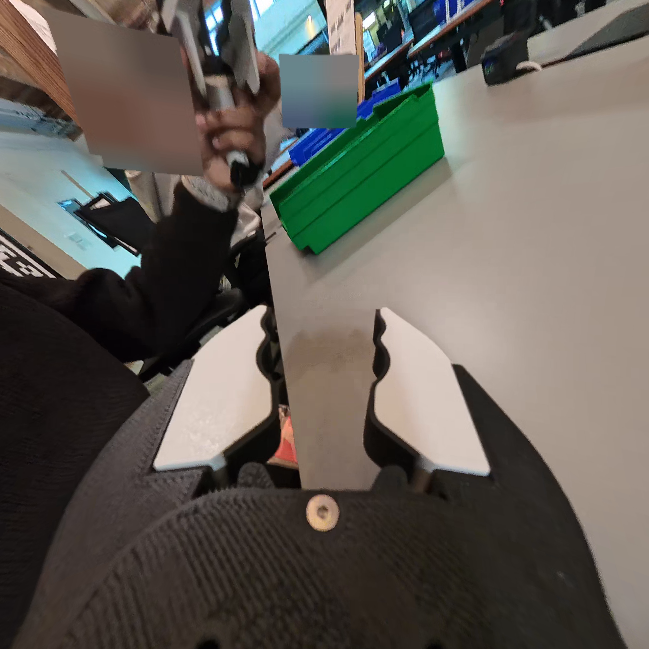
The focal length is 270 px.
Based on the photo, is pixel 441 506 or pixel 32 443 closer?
pixel 441 506

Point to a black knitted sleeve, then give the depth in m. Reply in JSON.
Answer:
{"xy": [168, 267], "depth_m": 0.385}

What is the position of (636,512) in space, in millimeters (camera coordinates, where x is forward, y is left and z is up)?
(105, -121, -73)

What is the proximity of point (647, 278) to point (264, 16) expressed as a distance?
7281mm

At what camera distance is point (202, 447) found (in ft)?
0.214

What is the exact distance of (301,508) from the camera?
2.01 inches

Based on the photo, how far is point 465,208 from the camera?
0.310m

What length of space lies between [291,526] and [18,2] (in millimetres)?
2326

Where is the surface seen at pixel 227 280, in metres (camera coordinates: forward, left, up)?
(1.078, 0.382, 0.176)

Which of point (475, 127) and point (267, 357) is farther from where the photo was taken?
point (475, 127)

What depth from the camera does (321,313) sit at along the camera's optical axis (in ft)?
1.116

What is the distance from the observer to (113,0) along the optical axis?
3809 millimetres

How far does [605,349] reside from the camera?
146 mm

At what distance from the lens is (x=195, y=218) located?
0.346m

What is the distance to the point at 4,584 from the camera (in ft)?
0.527

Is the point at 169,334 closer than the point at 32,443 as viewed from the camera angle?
No

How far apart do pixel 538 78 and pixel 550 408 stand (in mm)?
571

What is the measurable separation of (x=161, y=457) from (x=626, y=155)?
374mm
